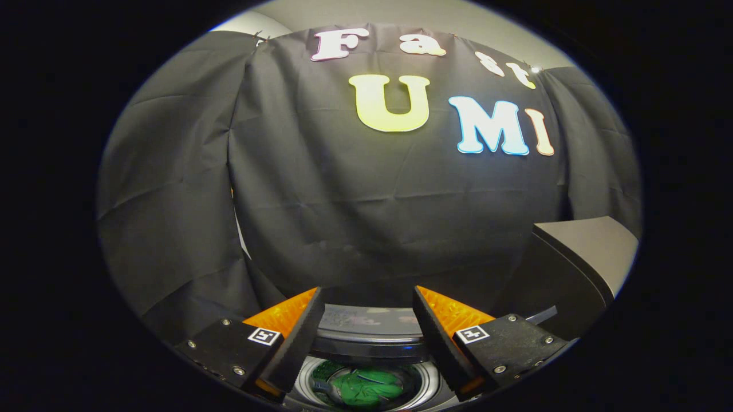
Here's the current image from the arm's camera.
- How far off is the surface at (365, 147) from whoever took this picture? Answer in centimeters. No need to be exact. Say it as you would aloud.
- Sixty-two centimetres
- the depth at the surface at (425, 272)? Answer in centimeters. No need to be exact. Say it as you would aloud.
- Seventy-three centimetres
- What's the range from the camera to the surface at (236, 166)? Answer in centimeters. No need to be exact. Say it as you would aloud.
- Fifty-one centimetres
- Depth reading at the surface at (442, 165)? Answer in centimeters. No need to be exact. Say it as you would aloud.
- Sixty-five centimetres
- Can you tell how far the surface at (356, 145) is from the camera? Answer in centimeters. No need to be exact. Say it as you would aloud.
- Sixty-one centimetres
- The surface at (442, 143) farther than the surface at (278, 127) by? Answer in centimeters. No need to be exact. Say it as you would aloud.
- Ten centimetres
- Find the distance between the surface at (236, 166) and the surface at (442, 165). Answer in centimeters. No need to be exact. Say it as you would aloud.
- Seventy-five centimetres
